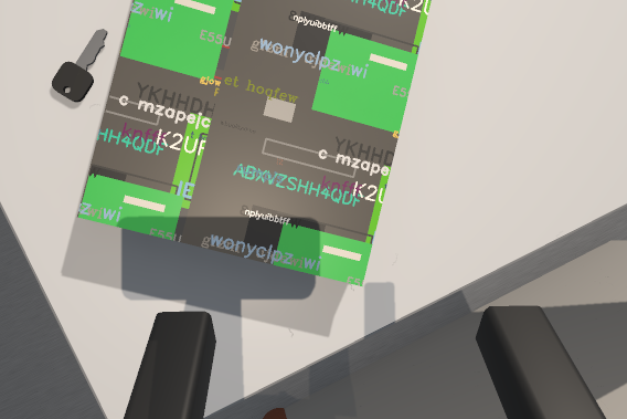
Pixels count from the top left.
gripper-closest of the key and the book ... the book
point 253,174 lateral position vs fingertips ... 34 mm left
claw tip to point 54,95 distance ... 232 mm
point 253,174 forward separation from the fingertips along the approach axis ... 142 mm
